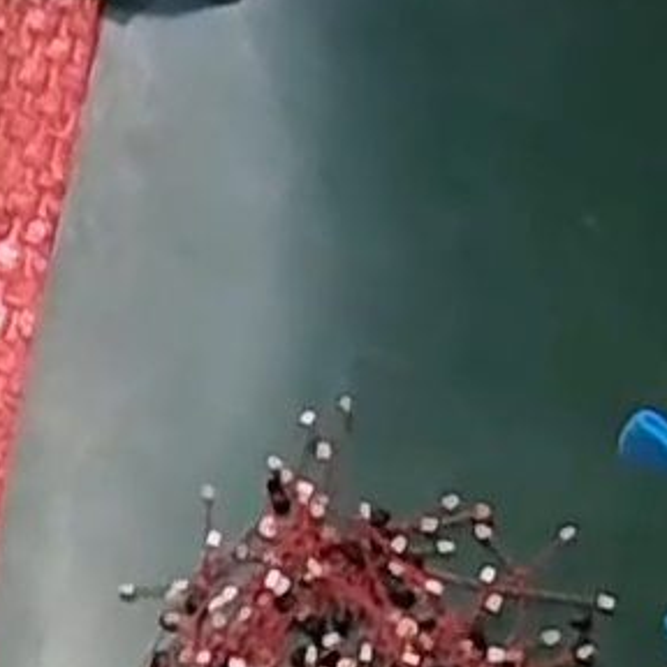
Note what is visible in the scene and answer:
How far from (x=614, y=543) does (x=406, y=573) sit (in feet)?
0.148

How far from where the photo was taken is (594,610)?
0.951ft

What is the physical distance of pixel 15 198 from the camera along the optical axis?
0.368m

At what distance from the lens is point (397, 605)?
11.37 inches

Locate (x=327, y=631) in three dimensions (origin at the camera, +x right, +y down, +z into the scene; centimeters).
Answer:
(-0.1, 6.1, 28.4)

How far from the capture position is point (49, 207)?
36.8cm

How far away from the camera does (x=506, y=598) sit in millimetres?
288

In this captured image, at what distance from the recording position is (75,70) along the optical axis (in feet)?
1.319

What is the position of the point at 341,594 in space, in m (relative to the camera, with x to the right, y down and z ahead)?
(0.002, 0.054, 0.286)

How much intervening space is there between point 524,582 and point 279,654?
2.13 inches

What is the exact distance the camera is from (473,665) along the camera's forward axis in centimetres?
27.9

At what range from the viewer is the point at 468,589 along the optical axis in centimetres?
29.5

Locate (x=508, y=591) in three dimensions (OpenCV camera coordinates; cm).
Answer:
(3.7, 5.5, 29.2)

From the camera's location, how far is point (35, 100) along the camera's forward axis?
0.395m

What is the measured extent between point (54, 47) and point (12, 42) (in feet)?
0.042
